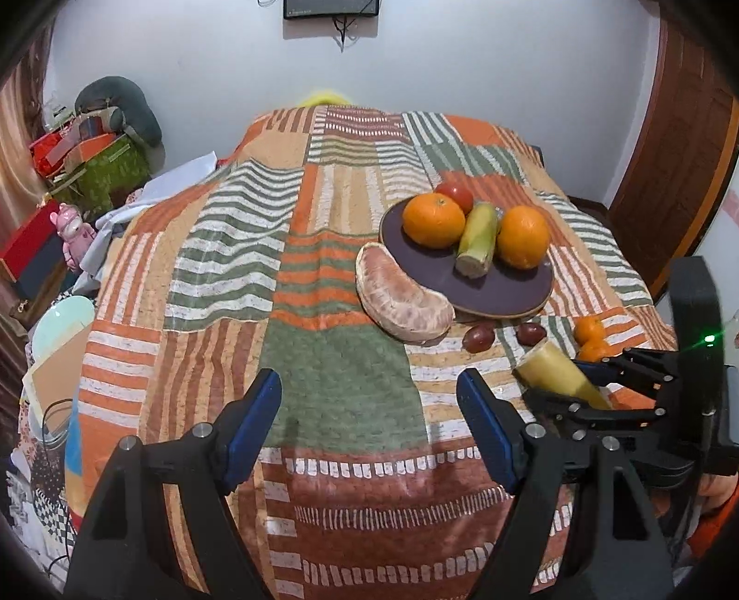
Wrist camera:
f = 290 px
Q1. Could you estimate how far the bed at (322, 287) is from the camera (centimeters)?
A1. 24.6 centimetres.

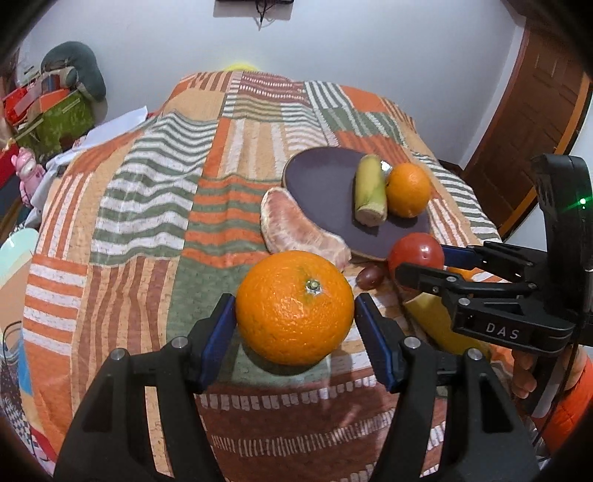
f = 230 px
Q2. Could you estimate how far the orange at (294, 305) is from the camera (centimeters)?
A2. 9.8 centimetres.

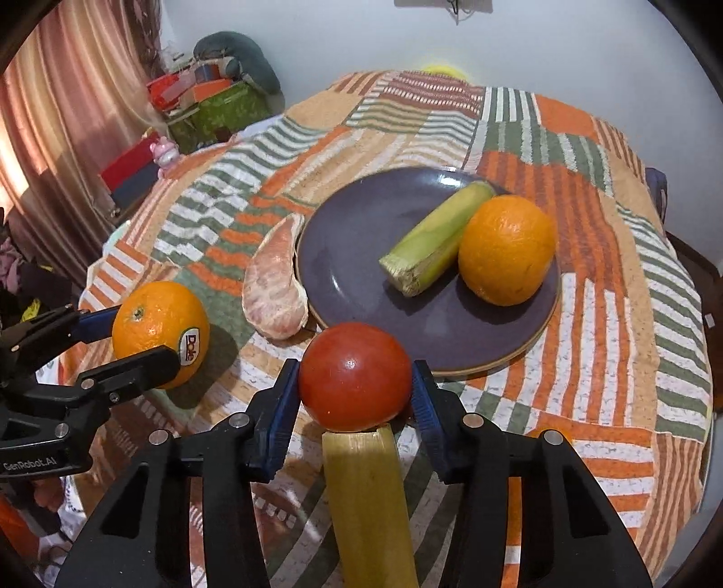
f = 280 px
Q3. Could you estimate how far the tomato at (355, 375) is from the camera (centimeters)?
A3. 9.6 centimetres.

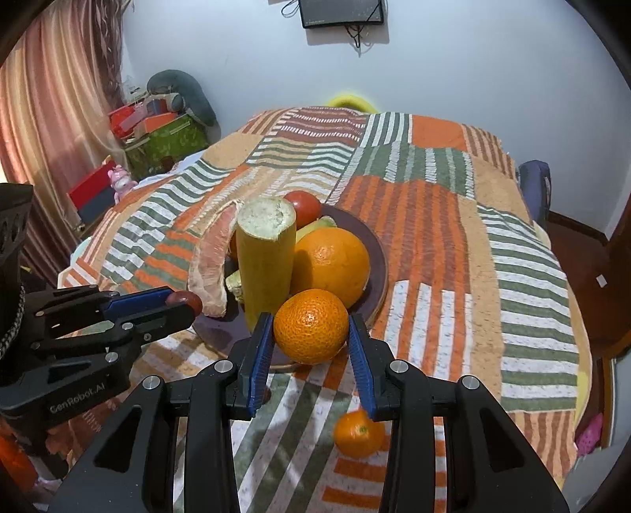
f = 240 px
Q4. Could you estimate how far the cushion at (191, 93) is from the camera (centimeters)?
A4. 113.4 centimetres.

